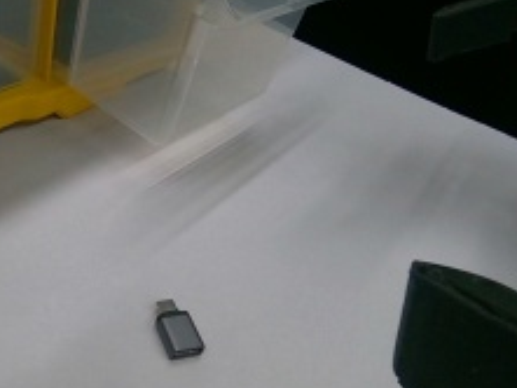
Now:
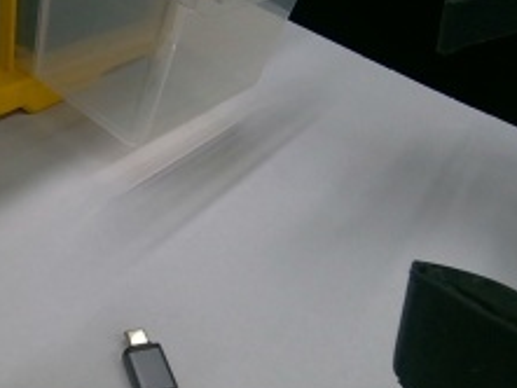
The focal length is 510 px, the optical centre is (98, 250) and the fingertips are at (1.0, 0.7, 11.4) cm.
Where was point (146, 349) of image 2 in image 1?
[176, 315]
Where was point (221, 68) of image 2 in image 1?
[232, 80]
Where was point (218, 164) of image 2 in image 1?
[232, 163]
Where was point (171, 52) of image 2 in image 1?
[194, 62]
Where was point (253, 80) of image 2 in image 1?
[261, 90]
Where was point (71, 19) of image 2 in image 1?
[104, 34]
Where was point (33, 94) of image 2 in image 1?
[67, 101]
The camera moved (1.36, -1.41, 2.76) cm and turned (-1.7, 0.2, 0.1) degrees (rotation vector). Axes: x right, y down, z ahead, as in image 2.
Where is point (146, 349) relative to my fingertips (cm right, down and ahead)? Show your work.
In image 1: (176, 315)
Lens distortion: small
With the camera's turn undone = (176, 315) rotated by (1.7, -0.2, -0.1) degrees = (174, 300)
Disparity in y = 300 - 349 = -49 px
Pixels from centre = 300 - 250 = 50 px
Depth = (focal length * move down - pixels from centre * move ahead) / disparity = (510 * (-1.41) - 50 * 2.76) / (-49) = (-719.1 - 138) / (-49) = -857.1 / (-49) = 17.5 cm
Right of the camera = (x - centre x) * depth / focal length = (146 - 98) * 17.5 / 510 = 1.6 cm
Down from the camera = (y - centre y) * depth / focal length = (349 - 250) * 17.5 / 510 = 3.4 cm
Offset = (right, down, depth) - fingertips = (1.6, 3.4, 17.5) - (1.0, 0.7, 11.4) = (0.6, 2.7, 6.1) cm
Between the fingers? no
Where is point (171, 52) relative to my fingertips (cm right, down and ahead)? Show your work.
In image 1: (194, 62)
Lens distortion: small
With the camera's turn undone = (194, 62) rotated by (1.7, -0.2, -0.1) degrees = (193, 45)
Disparity in x = 193 - 171 = 22 px
Pixels from centre = 193 - 98 = 95 px
Depth = (focal length * move right - pixels from centre * move ahead) / disparity = (510 * 1.36 - 95 * 2.76) / 22 = (693.6 - 262.2) / 22 = 431.4 / 22 = 19.6 cm
Right of the camera = (x - centre x) * depth / focal length = (171 - 98) * 19.6 / 510 = 2.8 cm
Down from the camera = (y - centre y) * depth / focal length = (52 - 250) * 19.6 / 510 = -7.6 cm
Offset = (right, down, depth) - fingertips = (2.8, -7.6, 19.6) - (1.0, 0.7, 11.4) = (1.8, -8.3, 8.2) cm
Between the fingers? no
